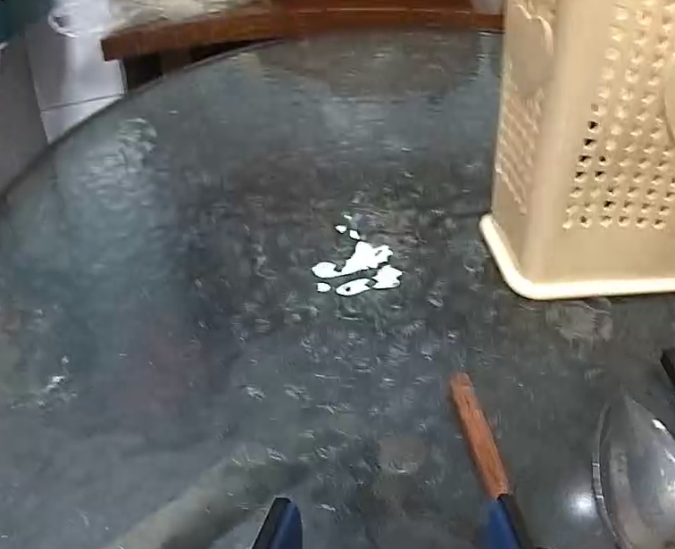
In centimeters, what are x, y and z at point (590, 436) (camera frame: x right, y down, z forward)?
(8.8, 5.5, 17.0)

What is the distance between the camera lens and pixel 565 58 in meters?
0.159

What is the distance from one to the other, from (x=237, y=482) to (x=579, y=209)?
0.523ft

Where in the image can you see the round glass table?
[185, 268]

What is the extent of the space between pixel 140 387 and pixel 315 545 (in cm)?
9.4

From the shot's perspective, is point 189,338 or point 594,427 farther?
point 189,338

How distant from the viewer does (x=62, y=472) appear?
0.555 ft

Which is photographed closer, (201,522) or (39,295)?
(201,522)

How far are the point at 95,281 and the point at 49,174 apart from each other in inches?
6.17

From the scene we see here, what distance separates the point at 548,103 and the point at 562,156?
0.066 feet

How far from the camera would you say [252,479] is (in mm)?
165

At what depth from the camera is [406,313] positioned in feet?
0.728

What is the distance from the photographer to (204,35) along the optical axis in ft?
2.377

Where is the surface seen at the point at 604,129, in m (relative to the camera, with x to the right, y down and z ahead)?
(0.091, -0.054, 0.173)

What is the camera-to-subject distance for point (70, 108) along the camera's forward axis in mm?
846

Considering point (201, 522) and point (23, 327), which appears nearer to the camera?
point (201, 522)

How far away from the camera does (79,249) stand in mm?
276

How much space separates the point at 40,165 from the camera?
1.216 feet

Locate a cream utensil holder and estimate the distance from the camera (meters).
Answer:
(658, 125), 0.170 meters
